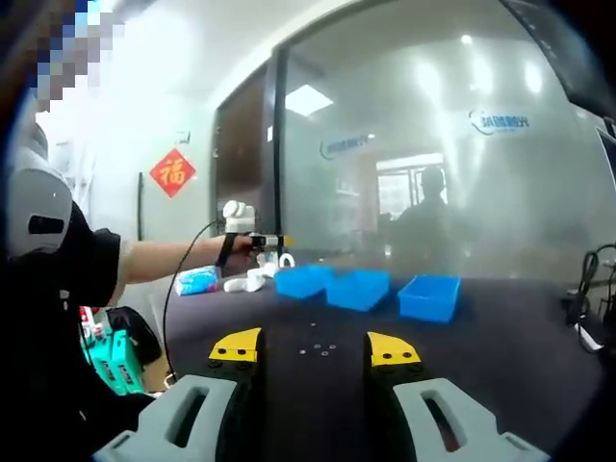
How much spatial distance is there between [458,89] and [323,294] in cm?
81.4

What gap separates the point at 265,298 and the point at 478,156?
0.77 metres

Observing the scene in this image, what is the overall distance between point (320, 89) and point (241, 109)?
94.6 centimetres

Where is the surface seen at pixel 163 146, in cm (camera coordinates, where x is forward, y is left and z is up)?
(129.6, 139.2, 81.0)

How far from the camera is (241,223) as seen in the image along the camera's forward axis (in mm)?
438

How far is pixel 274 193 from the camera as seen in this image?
1.06 m

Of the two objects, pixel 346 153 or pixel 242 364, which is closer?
pixel 242 364

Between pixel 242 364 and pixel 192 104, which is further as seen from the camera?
pixel 192 104

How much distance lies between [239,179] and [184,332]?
53.33 inches

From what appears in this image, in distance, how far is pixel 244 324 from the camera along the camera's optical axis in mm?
370

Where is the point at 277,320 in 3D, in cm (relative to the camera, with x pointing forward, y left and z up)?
(39.0, 8.4, -17.3)

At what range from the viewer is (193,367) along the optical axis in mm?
214

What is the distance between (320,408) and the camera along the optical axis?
0.16 meters

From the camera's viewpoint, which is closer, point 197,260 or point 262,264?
point 197,260

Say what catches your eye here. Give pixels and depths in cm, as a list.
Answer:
- blue-white packet (197, 281): 55.7 cm

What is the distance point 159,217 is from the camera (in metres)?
1.34

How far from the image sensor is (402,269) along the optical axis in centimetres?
68.7

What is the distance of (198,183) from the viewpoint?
158.1 cm
